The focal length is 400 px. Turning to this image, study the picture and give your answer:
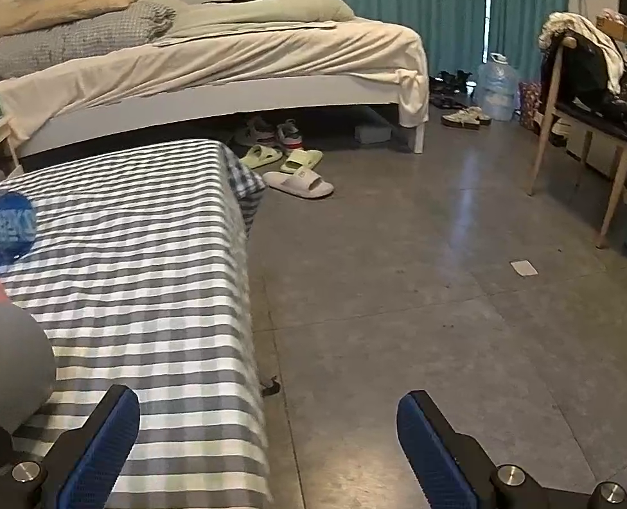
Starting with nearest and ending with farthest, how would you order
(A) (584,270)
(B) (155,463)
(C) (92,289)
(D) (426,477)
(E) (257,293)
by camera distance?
(D) (426,477) → (B) (155,463) → (C) (92,289) → (E) (257,293) → (A) (584,270)

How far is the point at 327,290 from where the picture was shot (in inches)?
41.68

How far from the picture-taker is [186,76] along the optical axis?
1415mm

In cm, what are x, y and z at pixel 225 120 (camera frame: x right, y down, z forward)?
(-42.4, -67.5, 187.4)

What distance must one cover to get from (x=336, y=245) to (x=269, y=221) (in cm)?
25.8

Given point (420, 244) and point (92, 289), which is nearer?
point (92, 289)

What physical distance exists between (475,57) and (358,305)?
10.861 ft

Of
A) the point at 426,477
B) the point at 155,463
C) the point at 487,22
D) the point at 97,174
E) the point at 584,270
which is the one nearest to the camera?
the point at 426,477

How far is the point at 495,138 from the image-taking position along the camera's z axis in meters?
2.168

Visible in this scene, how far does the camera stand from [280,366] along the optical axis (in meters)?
0.851

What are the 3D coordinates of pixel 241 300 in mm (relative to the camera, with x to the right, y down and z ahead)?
(-55, 35, 298)

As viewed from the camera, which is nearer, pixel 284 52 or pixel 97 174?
pixel 97 174

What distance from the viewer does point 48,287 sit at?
279mm

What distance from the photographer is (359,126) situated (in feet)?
6.347

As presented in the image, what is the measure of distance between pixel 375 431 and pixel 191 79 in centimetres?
140.5

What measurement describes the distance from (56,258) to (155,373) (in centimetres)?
18.5

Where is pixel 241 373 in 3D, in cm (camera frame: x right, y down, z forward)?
(-4.2, 7.0, 22.3)

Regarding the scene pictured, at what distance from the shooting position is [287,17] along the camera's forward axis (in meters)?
1.803

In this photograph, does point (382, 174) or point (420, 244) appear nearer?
point (420, 244)

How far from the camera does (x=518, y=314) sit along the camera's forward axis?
3.223ft

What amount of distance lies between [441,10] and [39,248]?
3.654m

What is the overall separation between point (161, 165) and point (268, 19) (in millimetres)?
1718

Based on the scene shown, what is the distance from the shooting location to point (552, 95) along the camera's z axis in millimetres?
1295
